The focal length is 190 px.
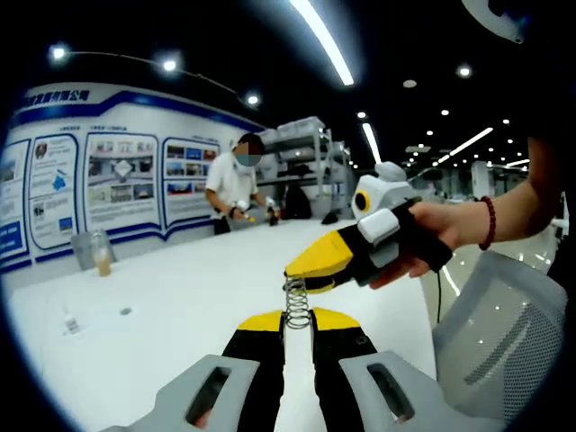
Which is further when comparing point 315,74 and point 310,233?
point 315,74

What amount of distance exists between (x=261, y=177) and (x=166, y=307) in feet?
8.552

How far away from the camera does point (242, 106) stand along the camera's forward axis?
296.1cm

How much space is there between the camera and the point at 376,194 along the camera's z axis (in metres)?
0.198

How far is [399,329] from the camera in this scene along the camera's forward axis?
0.820 feet

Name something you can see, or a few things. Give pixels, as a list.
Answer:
- grey mesh chair (504, 324)
- spring (297, 302)

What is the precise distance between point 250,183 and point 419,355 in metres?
1.731

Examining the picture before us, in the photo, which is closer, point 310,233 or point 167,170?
point 310,233

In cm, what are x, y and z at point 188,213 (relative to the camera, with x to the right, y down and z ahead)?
(-134.3, -8.5, 220.9)

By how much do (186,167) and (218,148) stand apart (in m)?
0.659

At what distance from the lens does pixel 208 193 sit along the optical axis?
1439mm

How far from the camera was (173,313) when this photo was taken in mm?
329

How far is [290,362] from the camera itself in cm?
21.9

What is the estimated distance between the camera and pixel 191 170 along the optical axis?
2.194m

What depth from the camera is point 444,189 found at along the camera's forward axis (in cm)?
456.1

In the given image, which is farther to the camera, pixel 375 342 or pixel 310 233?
pixel 310 233

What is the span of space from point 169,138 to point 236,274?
7.198ft

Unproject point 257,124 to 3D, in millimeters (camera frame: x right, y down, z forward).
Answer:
(-679, -1882, 3378)
